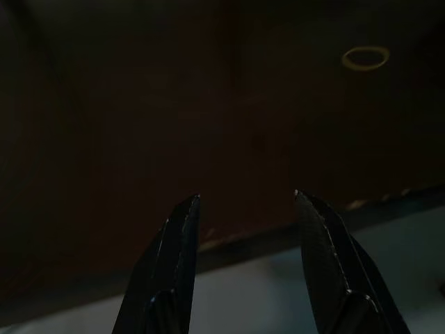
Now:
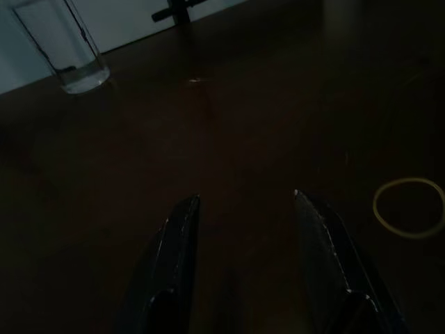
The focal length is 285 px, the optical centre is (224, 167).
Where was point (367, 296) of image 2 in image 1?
on the gripper
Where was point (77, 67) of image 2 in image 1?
out of view
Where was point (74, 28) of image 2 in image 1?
out of view
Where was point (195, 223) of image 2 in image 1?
on the gripper
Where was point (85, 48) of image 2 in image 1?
out of view
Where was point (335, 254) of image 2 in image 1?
on the gripper
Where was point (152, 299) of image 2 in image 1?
on the gripper
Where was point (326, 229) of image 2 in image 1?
on the gripper
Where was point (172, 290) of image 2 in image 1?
on the gripper
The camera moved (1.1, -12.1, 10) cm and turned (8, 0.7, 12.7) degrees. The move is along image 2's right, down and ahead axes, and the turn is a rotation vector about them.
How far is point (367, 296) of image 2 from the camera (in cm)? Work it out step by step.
In image 1: it moves with the camera, so can't triangulate
Depth ~ 6.4 cm
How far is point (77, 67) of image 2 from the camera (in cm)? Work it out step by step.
In image 1: out of view, so can't triangulate
Depth ~ 37.7 cm
